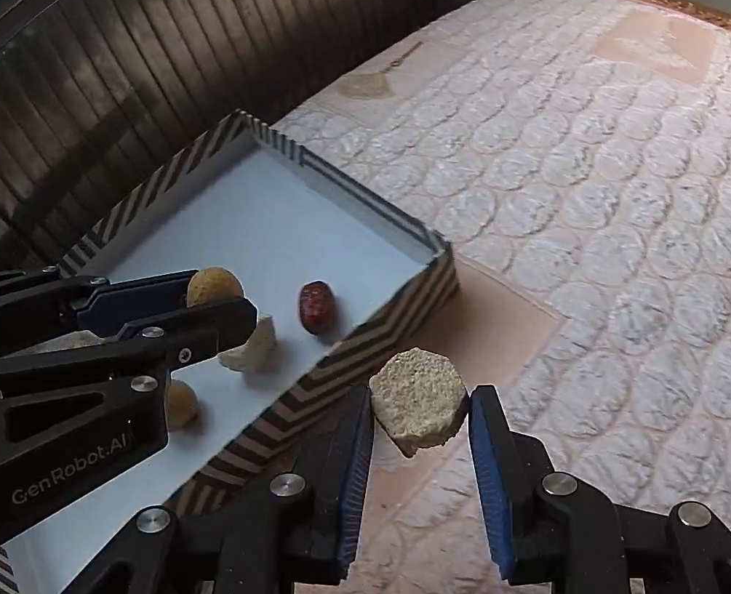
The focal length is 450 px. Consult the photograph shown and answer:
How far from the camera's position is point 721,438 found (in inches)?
5.51

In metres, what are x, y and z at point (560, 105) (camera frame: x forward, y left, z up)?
(0.277, -0.137, 0.137)

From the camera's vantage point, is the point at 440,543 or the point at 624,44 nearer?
the point at 440,543

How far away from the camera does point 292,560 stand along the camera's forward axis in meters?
0.07

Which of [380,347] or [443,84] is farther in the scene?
[443,84]

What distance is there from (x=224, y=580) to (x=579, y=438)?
0.15 meters

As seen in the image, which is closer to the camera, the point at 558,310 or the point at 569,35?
the point at 558,310

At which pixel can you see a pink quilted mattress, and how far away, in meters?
(627, 221), 0.212 meters

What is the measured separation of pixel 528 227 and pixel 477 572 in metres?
0.17

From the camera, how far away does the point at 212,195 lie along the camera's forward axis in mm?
321

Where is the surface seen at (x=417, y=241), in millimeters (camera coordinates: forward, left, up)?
(214, -25, 27)

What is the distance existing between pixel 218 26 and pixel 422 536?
0.46 meters

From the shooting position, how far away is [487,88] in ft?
1.01

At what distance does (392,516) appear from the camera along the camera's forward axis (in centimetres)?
16.9

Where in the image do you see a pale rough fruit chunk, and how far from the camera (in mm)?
[416,407], 115 mm

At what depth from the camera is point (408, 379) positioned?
122 millimetres

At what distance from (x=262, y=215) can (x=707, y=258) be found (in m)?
0.27

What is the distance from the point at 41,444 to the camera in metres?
0.07

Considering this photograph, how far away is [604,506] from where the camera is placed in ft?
0.22
